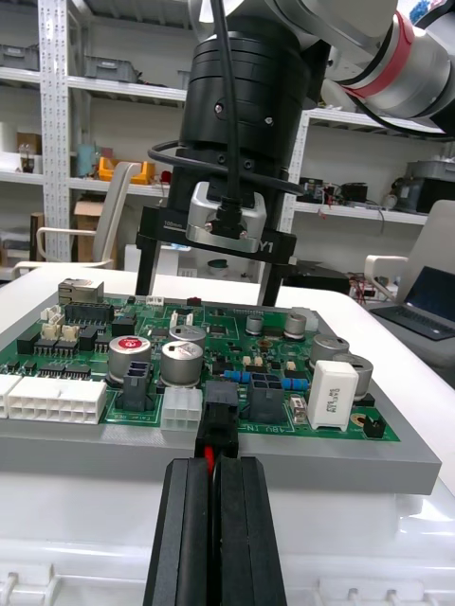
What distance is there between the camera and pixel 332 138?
2794 mm

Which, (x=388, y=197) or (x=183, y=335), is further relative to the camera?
(x=388, y=197)

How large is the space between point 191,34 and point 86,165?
3.866ft

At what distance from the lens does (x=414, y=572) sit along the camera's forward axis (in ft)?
0.473

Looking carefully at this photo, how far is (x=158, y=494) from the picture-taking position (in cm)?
13.7

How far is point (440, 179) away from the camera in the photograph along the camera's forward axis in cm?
256.5

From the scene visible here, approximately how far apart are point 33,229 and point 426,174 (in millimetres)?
2678

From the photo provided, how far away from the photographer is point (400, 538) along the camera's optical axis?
0.470ft

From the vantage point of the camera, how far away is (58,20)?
205.2cm

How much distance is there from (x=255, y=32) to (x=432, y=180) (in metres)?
2.833

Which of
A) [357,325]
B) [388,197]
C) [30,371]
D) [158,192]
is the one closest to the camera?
[30,371]

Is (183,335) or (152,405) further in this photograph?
(183,335)

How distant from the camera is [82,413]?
132 millimetres

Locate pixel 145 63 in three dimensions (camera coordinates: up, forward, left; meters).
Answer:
(1.678, 2.592, 0.554)

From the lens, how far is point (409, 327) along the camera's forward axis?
1437 mm

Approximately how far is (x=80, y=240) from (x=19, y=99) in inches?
41.50

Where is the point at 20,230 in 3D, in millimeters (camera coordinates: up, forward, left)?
(513, 2660, 1468)

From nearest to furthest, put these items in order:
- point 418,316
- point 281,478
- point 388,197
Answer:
1. point 281,478
2. point 418,316
3. point 388,197

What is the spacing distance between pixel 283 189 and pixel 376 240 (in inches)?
118.68

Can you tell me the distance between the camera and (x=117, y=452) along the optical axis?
125 mm

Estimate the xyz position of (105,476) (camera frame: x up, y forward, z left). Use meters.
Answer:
(-0.061, 0.129, 0.041)

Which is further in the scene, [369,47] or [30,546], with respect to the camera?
[369,47]

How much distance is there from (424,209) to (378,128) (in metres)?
0.666
